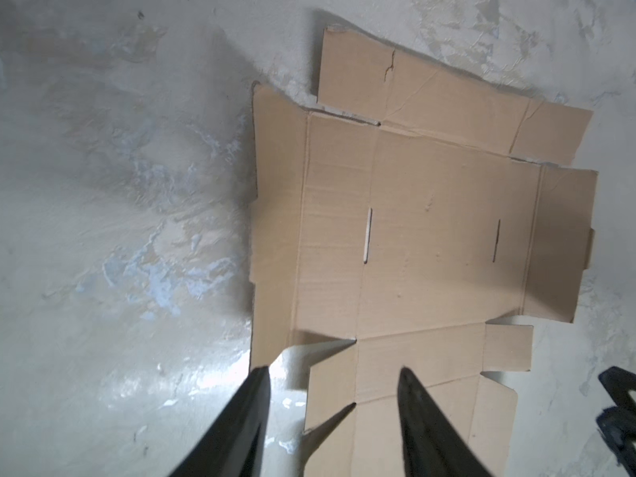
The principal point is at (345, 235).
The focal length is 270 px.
Give the coordinates of the slit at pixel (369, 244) relative to where the fingertips meet when the gripper is closed, in centimeters, camera axes x forward, y right, z down.
Answer:
11.0, 2.9, -4.1
